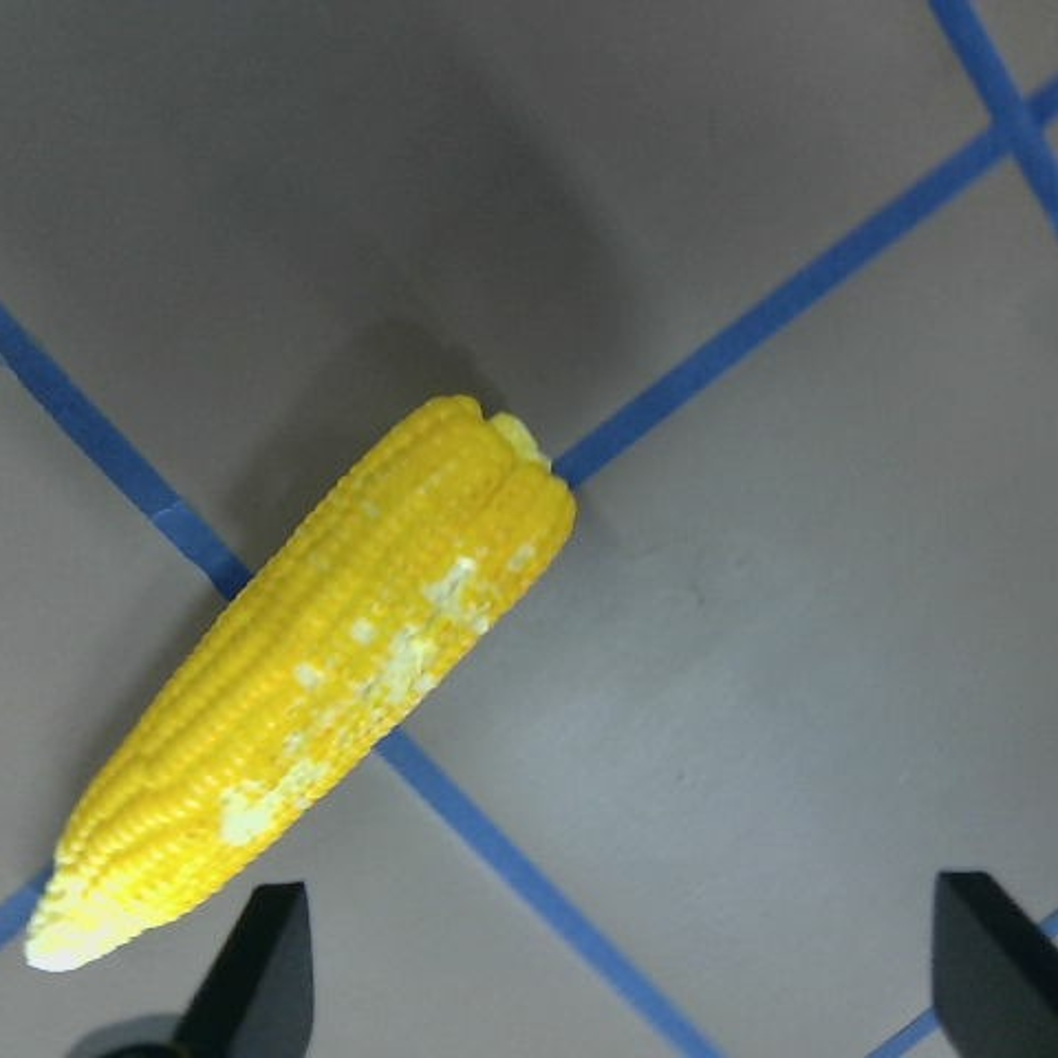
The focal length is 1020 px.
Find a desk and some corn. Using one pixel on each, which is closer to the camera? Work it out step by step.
Desk: at (884, 552), depth: about 29.4 cm
Corn: at (320, 717), depth: about 23.5 cm
Depths: 23.5 < 29.4
Answer: corn
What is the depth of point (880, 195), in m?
0.268
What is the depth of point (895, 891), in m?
0.324
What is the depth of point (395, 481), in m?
0.230
